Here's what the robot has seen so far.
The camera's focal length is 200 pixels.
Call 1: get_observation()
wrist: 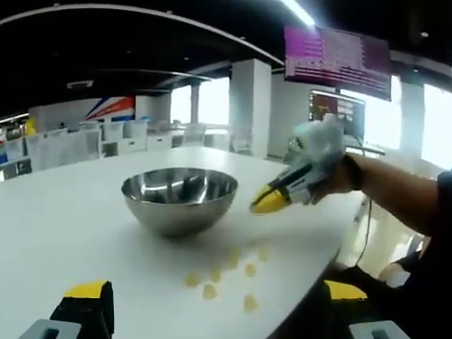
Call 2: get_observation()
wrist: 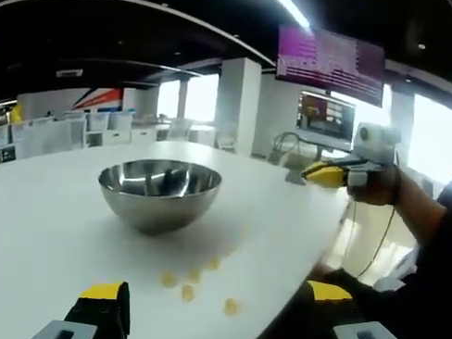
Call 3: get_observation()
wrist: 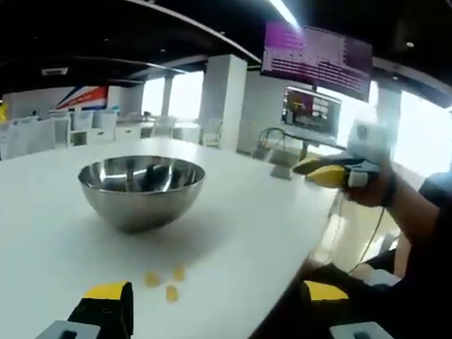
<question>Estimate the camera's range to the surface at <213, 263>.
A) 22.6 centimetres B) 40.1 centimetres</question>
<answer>A)</answer>
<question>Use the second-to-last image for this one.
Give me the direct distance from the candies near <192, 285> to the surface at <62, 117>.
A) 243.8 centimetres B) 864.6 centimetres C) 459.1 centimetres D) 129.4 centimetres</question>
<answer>A)</answer>
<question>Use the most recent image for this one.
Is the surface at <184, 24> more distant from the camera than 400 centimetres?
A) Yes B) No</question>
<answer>B)</answer>
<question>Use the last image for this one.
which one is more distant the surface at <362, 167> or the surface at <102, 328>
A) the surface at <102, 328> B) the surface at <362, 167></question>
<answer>B)</answer>
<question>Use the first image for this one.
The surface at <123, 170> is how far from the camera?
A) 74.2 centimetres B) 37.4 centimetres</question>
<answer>A)</answer>
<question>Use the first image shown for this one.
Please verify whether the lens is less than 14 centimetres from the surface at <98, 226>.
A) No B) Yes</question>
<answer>A)</answer>
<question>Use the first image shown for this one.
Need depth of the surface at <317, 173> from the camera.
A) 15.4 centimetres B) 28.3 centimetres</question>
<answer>B)</answer>
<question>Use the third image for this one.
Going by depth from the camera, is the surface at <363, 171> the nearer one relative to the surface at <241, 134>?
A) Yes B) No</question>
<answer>A)</answer>
